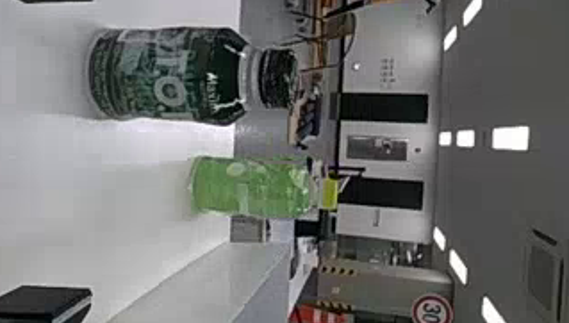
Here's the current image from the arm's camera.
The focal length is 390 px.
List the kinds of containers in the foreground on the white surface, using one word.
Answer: Bottles
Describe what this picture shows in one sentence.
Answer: A sideways view of a dark bottle and a light green bottle on a white surface, with a large indoor space with ceiling lights behind them.
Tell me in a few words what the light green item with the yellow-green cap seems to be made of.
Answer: Probably plastic
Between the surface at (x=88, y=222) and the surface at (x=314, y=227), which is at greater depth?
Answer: the surface at (x=314, y=227)
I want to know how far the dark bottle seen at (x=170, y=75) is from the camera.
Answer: 22.9 cm
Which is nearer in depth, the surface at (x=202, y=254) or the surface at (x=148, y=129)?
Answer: the surface at (x=148, y=129)
